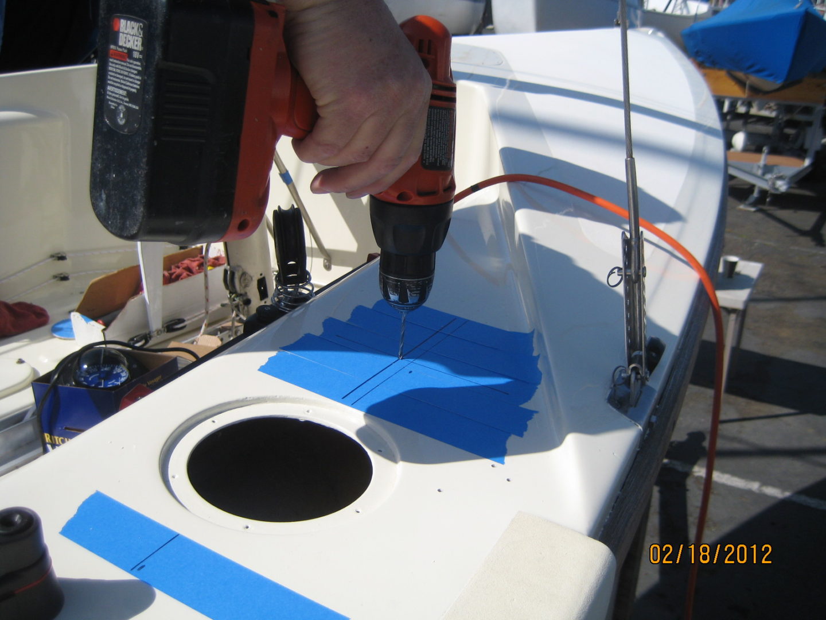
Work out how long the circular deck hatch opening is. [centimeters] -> around 14.6 centimeters
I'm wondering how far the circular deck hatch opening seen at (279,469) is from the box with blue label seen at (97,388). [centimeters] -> They're about 22.6 centimeters apart.
